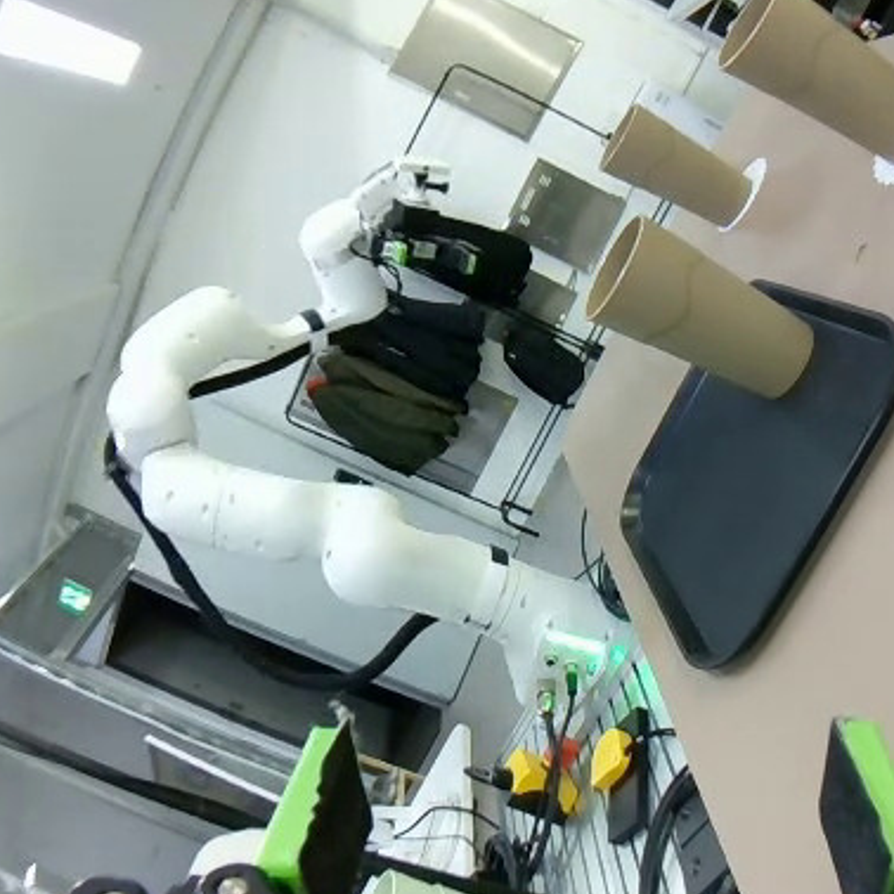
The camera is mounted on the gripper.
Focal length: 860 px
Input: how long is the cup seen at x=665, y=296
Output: 6.7 in
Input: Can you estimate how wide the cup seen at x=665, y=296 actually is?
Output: 2.8 in
